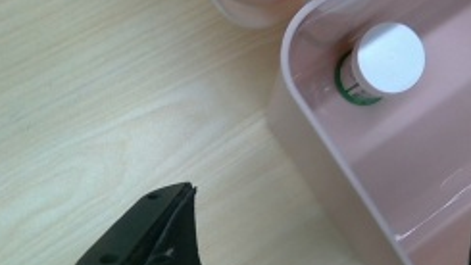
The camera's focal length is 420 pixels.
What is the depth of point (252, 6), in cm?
17.4
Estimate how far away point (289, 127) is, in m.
0.208
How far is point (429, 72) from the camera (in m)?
0.296
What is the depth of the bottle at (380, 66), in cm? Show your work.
Physical size ≈ 3.8 cm
Endpoints: (364, 33), (394, 94)
Apparent size = √((394 - 364)² + (94 - 33)²) = 68 px
Distance = focal length × physical size / apparent size = 420 × 3.8 / 68 = 23.5 cm
